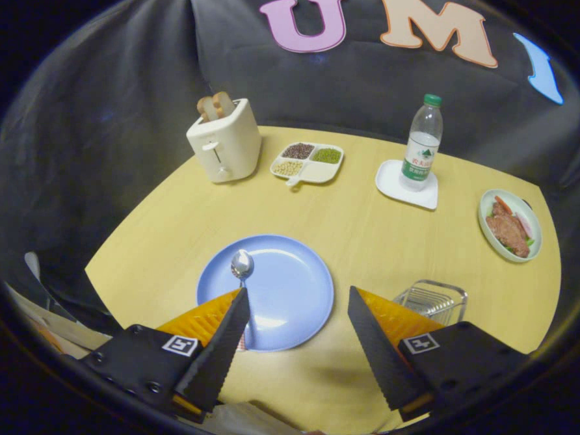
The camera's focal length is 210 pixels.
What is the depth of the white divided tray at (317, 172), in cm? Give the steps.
Real size ≈ 17.0 cm
Edges: (272, 163), (341, 163)
Size in the image = 341 − 272 = 69 px
Depth = focal length × real size / size in the image = 210 × 17.0 / 69 = 51.7 cm
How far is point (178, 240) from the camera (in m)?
0.398
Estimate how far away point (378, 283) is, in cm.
29.1
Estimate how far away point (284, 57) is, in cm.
52.6
